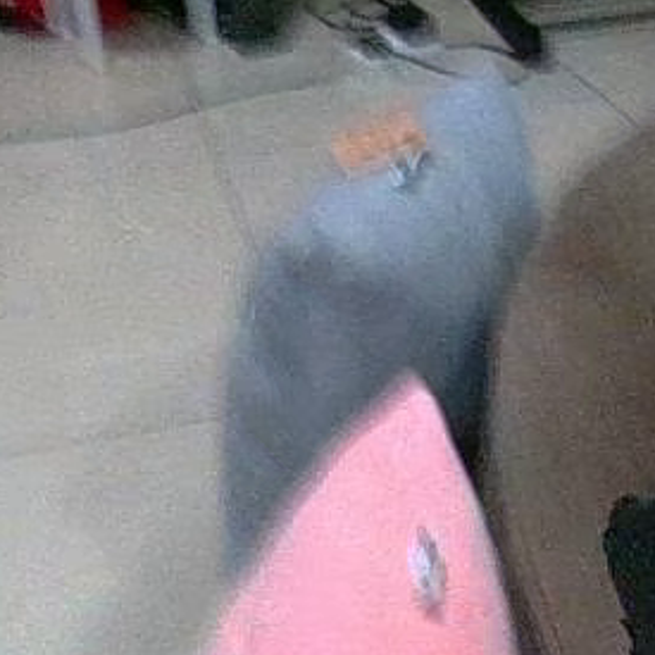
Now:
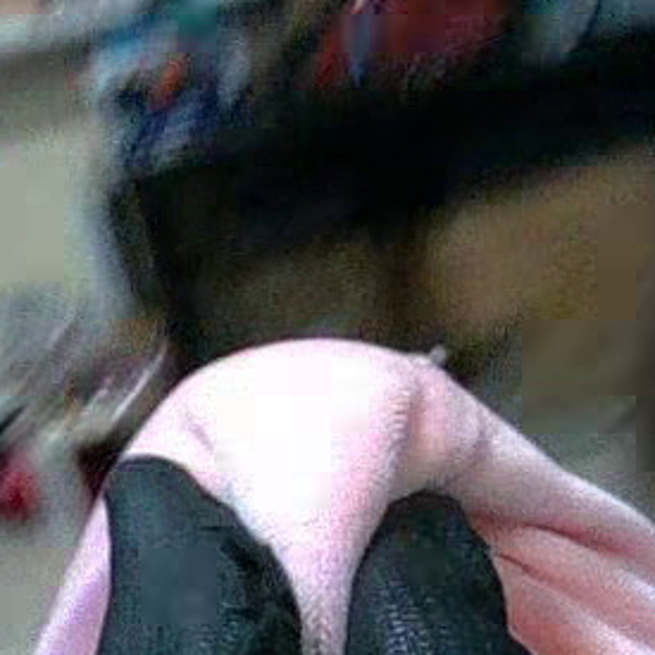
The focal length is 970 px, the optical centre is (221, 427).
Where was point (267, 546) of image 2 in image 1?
moved
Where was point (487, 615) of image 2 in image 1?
on the gripper
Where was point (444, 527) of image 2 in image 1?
on the gripper
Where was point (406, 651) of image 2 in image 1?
on the gripper
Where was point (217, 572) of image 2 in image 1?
on the gripper
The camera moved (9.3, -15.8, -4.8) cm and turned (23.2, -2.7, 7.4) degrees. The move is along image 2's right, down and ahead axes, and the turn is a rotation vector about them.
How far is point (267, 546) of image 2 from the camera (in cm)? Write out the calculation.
Same point in image 1: it moved, so can't triangulate
Depth by eye ~ 7.2 cm
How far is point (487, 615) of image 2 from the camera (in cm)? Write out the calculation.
Same point in image 1: it moves with the camera, so can't triangulate
Depth by eye ~ 7.0 cm
